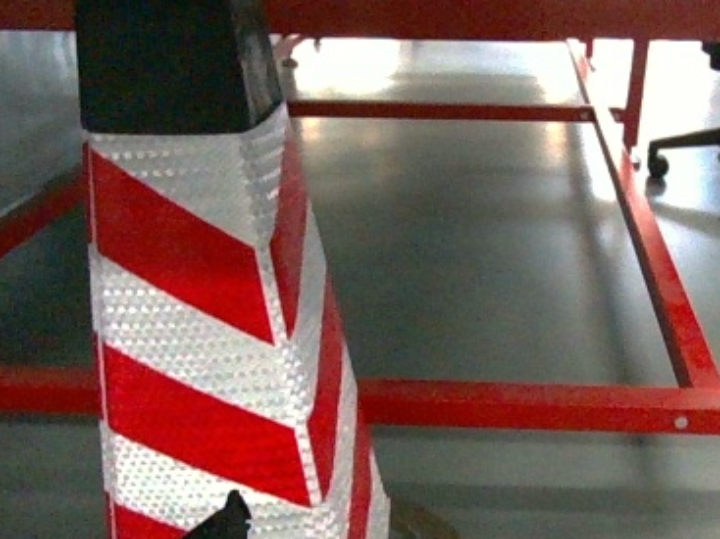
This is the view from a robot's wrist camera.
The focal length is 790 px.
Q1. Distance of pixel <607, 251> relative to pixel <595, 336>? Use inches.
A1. 14.5 inches or so.

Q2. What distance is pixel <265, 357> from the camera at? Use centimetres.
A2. Looks like 53.3 centimetres.

